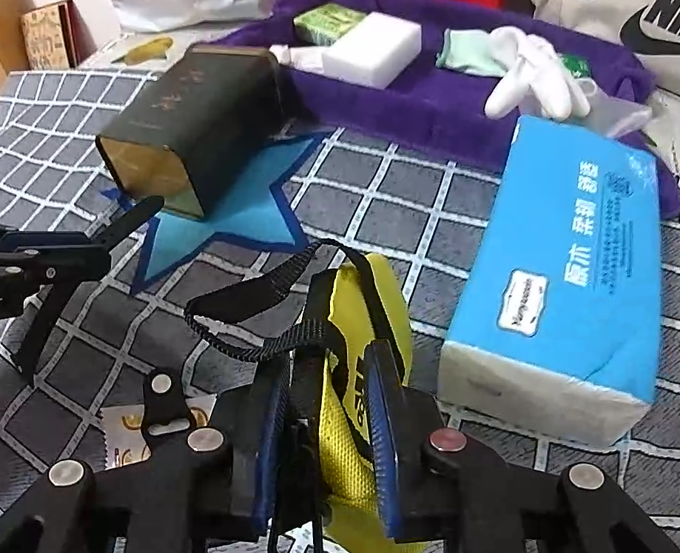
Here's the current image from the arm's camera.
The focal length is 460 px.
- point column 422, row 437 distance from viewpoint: 85 mm
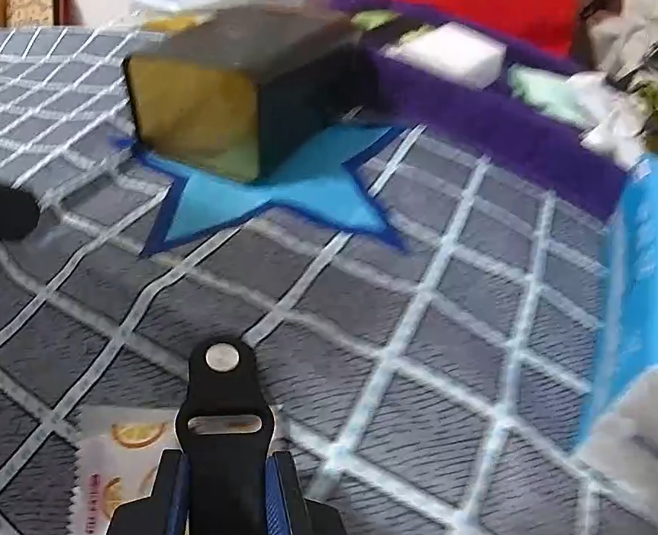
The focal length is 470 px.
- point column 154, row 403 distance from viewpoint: 135 mm
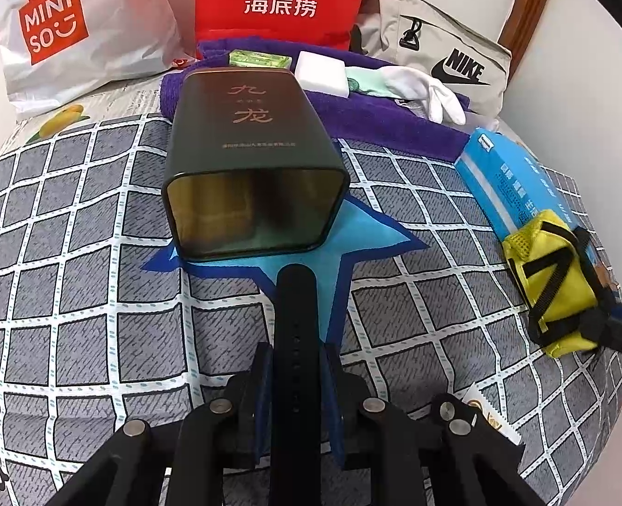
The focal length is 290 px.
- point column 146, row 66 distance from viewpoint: 253 mm
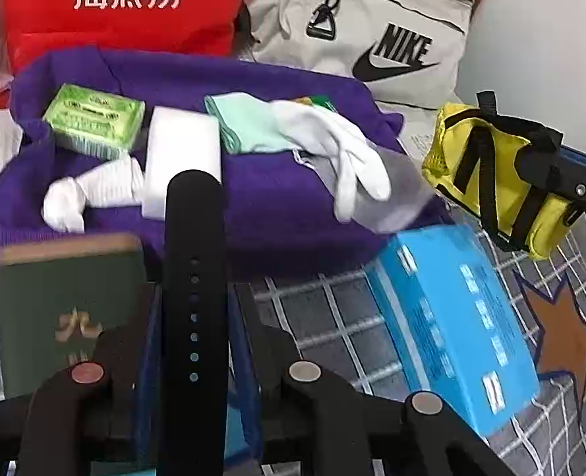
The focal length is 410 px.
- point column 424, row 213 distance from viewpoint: 342 mm
